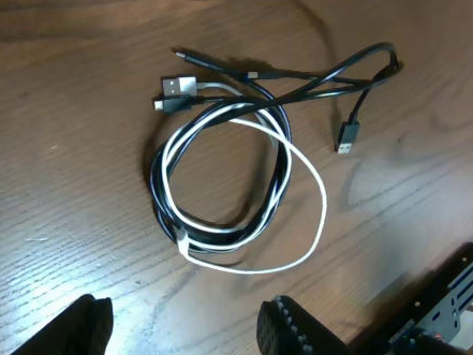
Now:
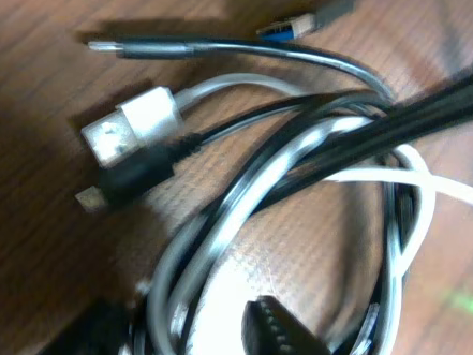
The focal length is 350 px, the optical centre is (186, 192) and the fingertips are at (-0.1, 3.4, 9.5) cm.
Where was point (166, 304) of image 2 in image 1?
[173, 148]
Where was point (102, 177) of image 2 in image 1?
[164, 98]
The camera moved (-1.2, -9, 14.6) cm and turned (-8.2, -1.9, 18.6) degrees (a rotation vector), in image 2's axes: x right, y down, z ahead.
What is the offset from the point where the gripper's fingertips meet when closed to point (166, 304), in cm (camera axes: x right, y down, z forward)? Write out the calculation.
Same point in image 1: (173, 148)
Lens distortion: small
With the camera's turn undone = (173, 148) rotated by (8.2, 1.9, -18.6) degrees = (162, 102)
Disparity in y = 102 − 304 = -202 px
Pixels from centre = 102 − 192 = -90 px
Depth = (focal length × move down − pixels from centre × move ahead) ÷ disparity = (350 × (-9) − (-90) × 14.6) ÷ (-202) = (-3150 − (-1314)) ÷ (-202) = -1836 ÷ (-202) = 9.1 cm
Right of the camera = (x − centre x) × depth ÷ focal length = (166 − 186) × 9.1 ÷ 350 = -0.5 cm
Down from the camera = (y − centre y) × depth ÷ focal length = (304 − 192) × 9.1 ÷ 350 = 2.9 cm
From the fingertips = (right, down, depth) − fingertips = (-0.5, 2.9, 9.1) − (-0.1, 3.4, 9.5) = (-0.4, -0.5, -0.4) cm
Would closing now pinch that exact spot? yes
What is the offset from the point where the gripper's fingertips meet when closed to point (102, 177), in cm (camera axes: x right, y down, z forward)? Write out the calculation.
Same point in image 1: (164, 98)
Lens distortion: small
With the camera's turn undone = (164, 98) rotated by (8.2, 1.9, -18.6) degrees = (136, 54)
Disparity in y = 54 − 177 = -123 px
Pixels from centre = 54 − 192 = -138 px
Depth = (focal length × move down − pixels from centre × move ahead) ÷ disparity = (350 × (-9) − (-138) × 14.6) ÷ (-123) = (-3150 − (-2014.8)) ÷ (-123) = -1135.2 ÷ (-123) = 9.2 cm
Right of the camera = (x − centre x) × depth ÷ focal length = (102 − 186) × 9.2 ÷ 350 = -2.2 cm
Down from the camera = (y − centre y) × depth ÷ focal length = (177 − 192) × 9.2 ÷ 350 = -0.4 cm
From the fingertips = (right, down, depth) − fingertips = (-2.2, -0.4, 9.2) − (-0.1, 3.4, 9.5) = (-2.1, -3.8, -0.3) cm
Would closing now pinch that exact spot? no
